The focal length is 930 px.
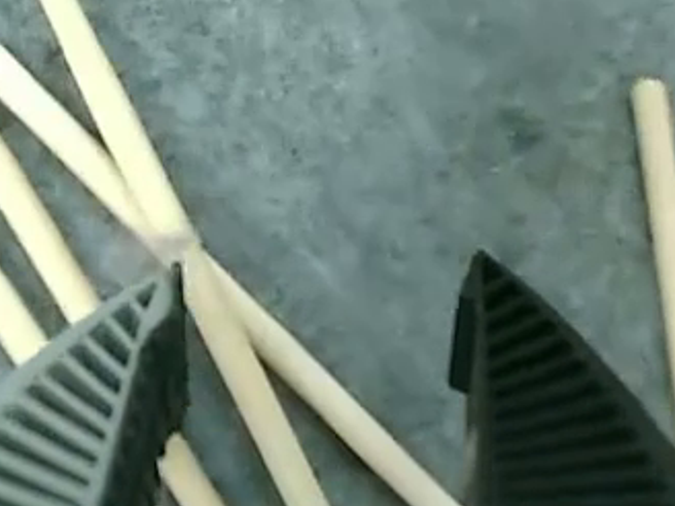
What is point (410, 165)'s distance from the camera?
0.538 ft

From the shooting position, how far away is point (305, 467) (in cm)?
15.3

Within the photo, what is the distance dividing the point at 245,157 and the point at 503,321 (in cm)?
5.8

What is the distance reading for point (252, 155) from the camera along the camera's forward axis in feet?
0.512

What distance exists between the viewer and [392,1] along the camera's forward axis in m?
0.162

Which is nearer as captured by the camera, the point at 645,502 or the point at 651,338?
the point at 645,502

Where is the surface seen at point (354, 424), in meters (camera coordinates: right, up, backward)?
(0.003, -0.028, -0.156)

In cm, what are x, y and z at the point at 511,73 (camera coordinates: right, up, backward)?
(3.2, 3.3, -16.9)

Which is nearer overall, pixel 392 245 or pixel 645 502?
pixel 645 502

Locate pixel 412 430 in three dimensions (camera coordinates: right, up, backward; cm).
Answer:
(1.3, -3.1, -16.5)

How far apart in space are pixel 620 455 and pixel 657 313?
91 mm

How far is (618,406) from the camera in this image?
0.100 metres

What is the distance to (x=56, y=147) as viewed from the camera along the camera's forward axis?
0.143 metres

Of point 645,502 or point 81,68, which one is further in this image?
point 81,68

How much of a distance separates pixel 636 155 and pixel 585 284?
27 millimetres

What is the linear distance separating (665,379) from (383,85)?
0.252 ft

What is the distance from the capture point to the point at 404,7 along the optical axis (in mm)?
163

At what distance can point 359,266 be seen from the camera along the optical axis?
162 mm

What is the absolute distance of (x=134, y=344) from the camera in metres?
0.112

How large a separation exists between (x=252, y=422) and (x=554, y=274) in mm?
62
